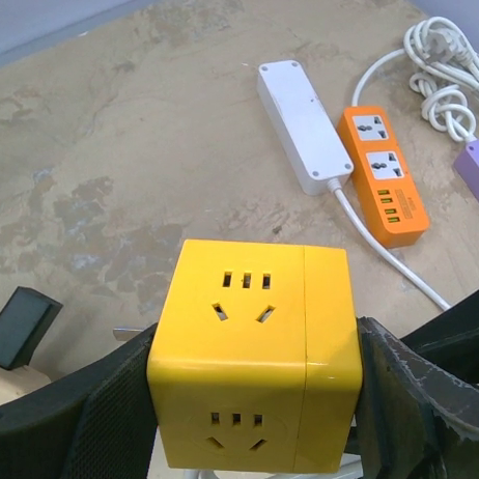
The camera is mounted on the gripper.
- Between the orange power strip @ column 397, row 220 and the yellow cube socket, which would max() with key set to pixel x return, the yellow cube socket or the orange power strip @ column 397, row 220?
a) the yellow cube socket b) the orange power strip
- b
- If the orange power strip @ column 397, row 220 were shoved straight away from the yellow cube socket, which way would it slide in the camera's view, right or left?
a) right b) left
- a
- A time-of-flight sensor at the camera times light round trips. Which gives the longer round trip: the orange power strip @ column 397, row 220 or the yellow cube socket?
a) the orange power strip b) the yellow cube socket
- a
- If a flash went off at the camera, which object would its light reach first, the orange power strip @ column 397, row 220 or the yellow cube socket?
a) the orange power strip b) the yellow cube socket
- b
